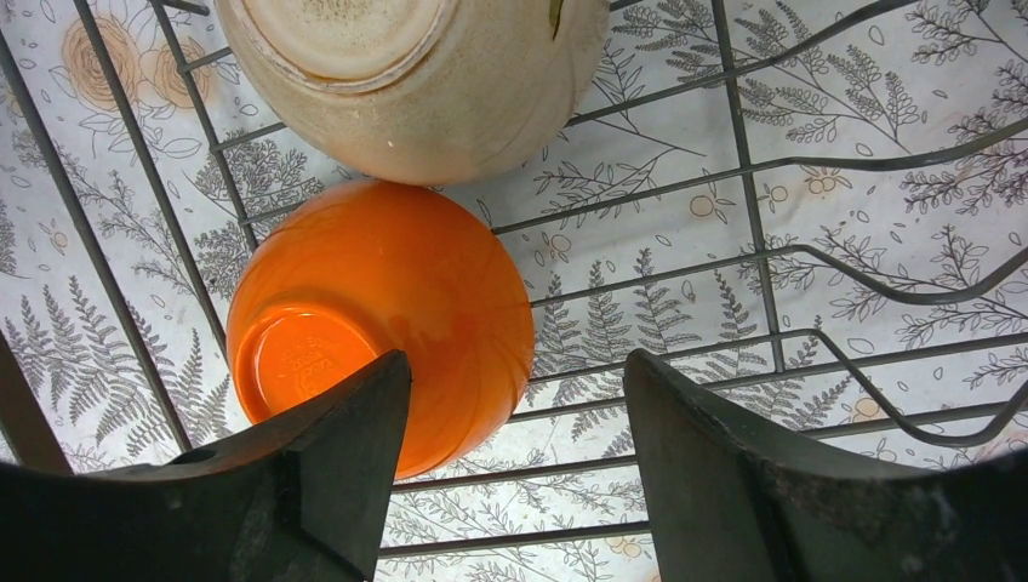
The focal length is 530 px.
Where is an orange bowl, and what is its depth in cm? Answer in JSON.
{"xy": [380, 275], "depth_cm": 15.8}
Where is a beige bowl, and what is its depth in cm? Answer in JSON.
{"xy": [426, 87], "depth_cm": 12.4}
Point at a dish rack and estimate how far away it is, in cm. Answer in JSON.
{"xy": [33, 429], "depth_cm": 14.4}
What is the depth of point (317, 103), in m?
0.130
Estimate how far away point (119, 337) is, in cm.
27.3
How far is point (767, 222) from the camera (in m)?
0.196
